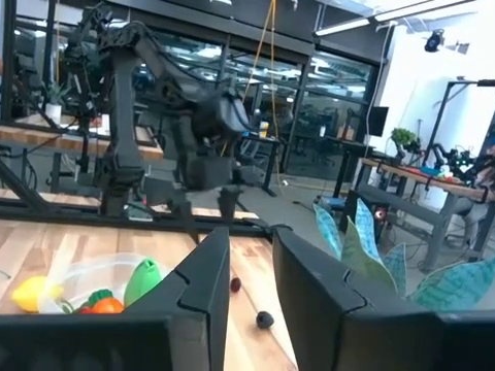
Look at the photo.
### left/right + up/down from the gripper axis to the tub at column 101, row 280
Left 19 centimetres, then down 25 centimetres.

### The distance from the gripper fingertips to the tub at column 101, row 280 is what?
Approx. 44 centimetres.

